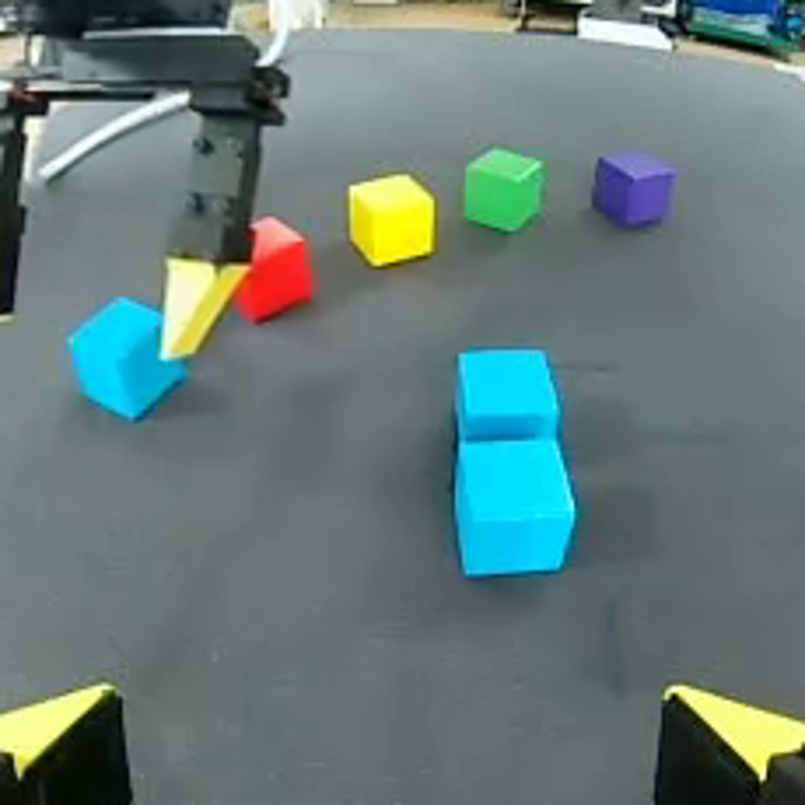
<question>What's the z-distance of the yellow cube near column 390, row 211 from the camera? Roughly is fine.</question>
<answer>About 32 centimeters</answer>
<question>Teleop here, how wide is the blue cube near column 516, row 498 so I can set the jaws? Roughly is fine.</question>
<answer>About 3 centimeters</answer>
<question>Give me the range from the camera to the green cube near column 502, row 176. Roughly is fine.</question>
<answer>About 35 centimeters</answer>
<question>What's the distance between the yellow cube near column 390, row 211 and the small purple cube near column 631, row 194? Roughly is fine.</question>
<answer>About 13 centimeters</answer>
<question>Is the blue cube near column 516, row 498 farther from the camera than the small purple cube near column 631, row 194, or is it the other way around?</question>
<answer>The small purple cube</answer>
